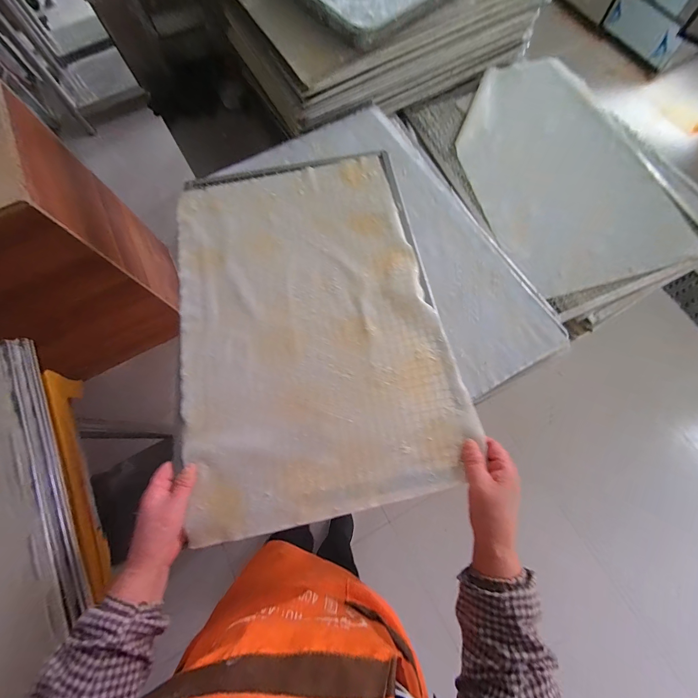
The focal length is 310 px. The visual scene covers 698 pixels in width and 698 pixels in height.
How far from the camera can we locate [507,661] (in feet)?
0.995

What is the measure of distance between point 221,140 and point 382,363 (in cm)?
84.0

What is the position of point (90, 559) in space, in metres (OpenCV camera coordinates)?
(-0.445, 0.364, 0.542)

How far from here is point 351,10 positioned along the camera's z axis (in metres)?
0.642

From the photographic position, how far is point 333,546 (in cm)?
113.9

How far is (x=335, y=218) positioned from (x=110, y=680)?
25.14 inches

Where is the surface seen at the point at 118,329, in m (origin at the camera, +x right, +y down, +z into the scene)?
(-0.906, -0.076, 1.235)

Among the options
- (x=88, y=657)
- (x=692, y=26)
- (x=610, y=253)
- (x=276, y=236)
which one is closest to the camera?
(x=88, y=657)

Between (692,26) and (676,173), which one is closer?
(676,173)

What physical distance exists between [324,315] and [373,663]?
38.8 centimetres

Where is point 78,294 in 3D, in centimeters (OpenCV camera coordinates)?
(-85.7, -17.3, 99.4)

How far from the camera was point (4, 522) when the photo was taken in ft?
1.898

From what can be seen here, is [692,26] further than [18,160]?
Yes

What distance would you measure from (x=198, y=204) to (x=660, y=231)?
0.886m

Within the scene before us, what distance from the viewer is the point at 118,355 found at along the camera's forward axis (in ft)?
4.554

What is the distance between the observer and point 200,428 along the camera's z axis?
42.6 cm

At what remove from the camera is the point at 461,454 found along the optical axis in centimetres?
39.0

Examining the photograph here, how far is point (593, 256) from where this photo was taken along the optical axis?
61.2 cm

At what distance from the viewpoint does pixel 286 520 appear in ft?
1.239

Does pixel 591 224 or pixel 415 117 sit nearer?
pixel 591 224

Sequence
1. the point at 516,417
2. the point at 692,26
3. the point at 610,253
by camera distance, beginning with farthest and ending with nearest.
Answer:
the point at 692,26 → the point at 516,417 → the point at 610,253

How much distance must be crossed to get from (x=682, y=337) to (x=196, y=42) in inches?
78.31

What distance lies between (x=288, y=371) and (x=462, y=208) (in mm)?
432
